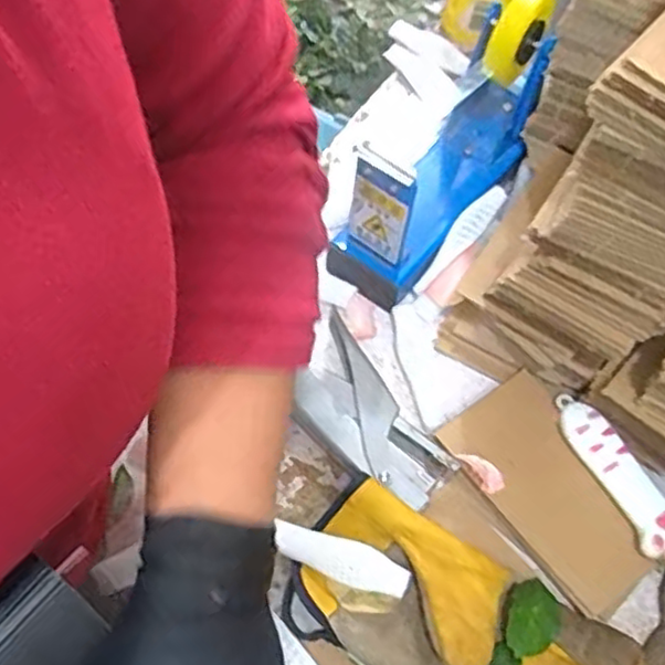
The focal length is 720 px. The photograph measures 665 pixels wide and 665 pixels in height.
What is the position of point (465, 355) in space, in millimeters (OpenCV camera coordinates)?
(92, 18, 514)

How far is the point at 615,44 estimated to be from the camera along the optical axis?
480 millimetres

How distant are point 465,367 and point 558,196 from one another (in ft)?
0.546

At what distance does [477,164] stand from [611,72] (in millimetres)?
263

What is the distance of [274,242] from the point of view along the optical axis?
1.025 feet

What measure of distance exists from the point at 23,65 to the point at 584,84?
418 mm

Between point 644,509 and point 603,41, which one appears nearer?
point 644,509

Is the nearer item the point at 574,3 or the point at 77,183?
the point at 77,183

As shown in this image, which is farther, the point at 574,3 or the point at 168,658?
the point at 574,3

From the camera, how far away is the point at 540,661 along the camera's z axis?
39.6cm

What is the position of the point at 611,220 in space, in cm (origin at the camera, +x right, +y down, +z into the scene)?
(13.3, -5.2, 36.5)

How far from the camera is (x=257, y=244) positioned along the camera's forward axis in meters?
0.308

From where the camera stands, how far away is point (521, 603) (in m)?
0.400

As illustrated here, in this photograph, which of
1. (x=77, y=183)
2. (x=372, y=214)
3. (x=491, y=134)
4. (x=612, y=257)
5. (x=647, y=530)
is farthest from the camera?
(x=491, y=134)

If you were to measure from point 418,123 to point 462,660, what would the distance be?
465 mm

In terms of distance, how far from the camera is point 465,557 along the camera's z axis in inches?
16.18

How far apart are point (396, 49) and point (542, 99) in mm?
178

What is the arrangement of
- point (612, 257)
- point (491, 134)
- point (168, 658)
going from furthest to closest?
point (491, 134) > point (612, 257) > point (168, 658)

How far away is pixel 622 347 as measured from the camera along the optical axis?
41.1 centimetres

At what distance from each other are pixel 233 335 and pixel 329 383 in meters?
0.180

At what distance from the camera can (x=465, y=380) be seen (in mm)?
506

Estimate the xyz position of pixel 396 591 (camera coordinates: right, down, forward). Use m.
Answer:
(0.036, 0.148, 0.400)

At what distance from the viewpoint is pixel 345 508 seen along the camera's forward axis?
1.391 ft
